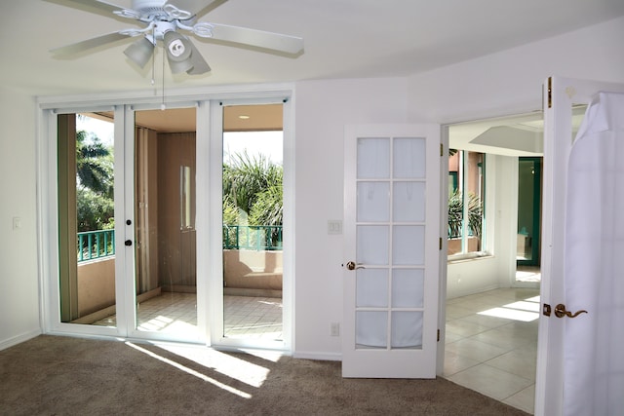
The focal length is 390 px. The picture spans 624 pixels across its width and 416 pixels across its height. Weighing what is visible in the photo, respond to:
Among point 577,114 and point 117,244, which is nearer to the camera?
point 577,114

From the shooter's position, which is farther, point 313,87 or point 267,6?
point 313,87

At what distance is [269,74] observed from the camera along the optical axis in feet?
10.7

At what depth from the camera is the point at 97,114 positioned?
4023 millimetres

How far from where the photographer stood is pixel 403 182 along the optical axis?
3.12 metres

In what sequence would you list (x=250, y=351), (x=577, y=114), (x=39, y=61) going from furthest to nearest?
(x=250, y=351)
(x=39, y=61)
(x=577, y=114)

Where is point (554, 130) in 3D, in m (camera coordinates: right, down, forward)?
(1.16, -0.37, 1.86)

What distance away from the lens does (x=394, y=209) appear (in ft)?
10.3

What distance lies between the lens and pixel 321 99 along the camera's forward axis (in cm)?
344

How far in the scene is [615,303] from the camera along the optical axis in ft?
6.50

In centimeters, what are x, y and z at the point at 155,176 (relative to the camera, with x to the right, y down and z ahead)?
(-158, -32, 393)

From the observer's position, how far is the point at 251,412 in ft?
8.63

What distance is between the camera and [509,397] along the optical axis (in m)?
2.87

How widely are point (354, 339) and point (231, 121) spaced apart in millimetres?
2281

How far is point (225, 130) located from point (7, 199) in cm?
221

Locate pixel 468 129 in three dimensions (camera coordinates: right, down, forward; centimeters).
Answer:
(197, -99, 489)

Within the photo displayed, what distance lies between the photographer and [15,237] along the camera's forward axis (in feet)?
12.6

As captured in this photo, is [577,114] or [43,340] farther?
[43,340]

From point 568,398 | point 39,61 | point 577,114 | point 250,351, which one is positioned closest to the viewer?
point 568,398

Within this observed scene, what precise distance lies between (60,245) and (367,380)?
341 centimetres

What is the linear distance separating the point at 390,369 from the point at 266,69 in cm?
262

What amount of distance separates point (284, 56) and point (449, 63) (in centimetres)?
129

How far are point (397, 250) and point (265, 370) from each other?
1.49m
